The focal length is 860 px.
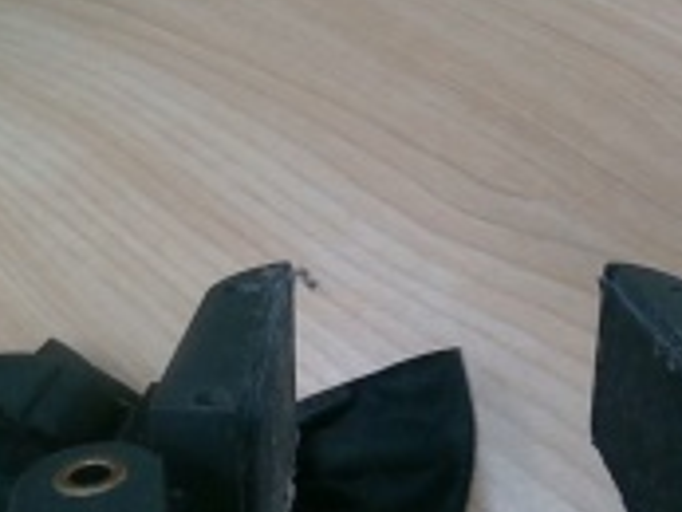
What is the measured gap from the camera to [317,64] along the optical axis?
24.8 centimetres

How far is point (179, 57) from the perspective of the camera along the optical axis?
263mm

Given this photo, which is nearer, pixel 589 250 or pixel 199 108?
pixel 589 250

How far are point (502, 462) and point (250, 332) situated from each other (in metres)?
0.083

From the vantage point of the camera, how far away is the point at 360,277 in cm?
18.9

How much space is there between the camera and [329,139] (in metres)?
0.224

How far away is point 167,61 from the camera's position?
263 mm

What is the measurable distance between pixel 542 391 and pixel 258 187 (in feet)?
0.299

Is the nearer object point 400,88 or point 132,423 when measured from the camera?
point 132,423

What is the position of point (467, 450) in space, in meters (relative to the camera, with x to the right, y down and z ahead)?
(0.021, 0.033, 0.141)

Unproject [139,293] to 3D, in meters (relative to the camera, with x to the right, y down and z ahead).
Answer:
(-0.046, 0.009, 0.198)

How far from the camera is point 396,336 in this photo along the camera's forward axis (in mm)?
176

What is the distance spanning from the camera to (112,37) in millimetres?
278

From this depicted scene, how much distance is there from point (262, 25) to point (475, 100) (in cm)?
7.9

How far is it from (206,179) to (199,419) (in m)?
0.155

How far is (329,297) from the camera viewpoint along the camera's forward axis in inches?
7.33

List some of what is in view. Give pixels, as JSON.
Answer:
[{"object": "bow tie", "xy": [384, 478]}]

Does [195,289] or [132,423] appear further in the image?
[195,289]
